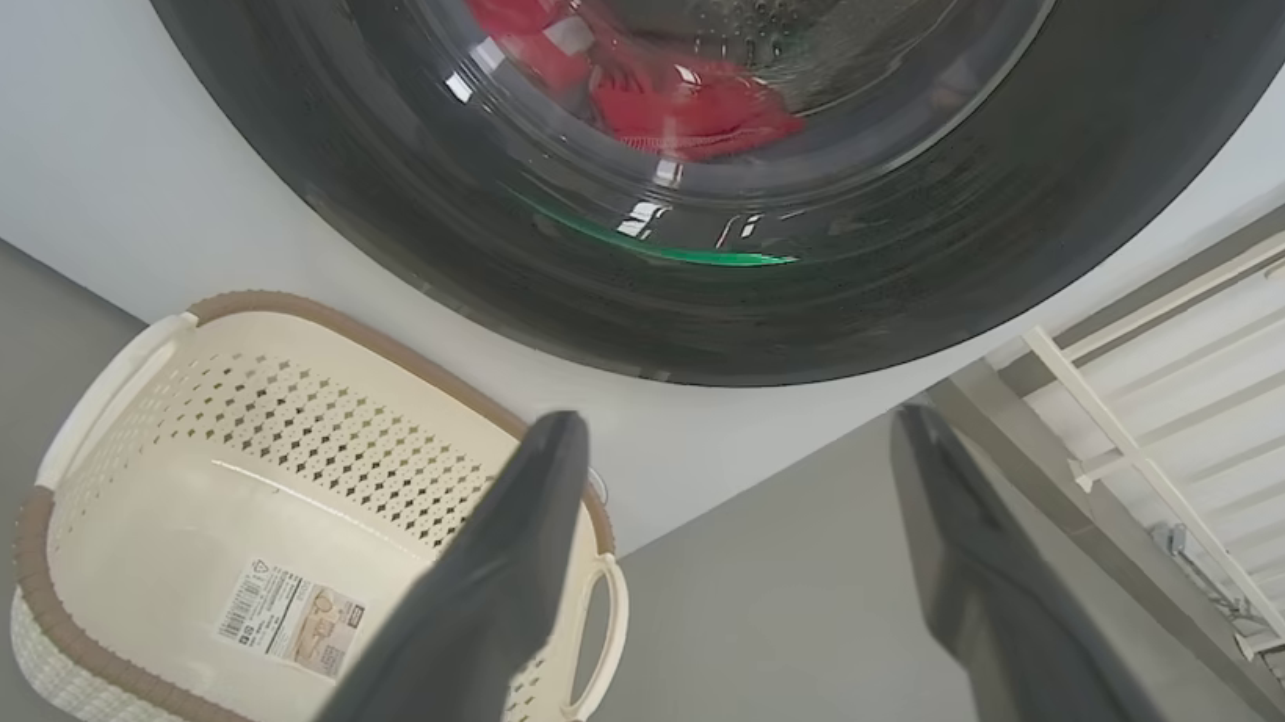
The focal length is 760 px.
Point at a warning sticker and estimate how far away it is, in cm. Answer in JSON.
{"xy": [293, 617], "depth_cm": 48.6}
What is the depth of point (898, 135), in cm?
38.9
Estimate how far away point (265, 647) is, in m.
0.46
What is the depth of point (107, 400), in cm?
32.6
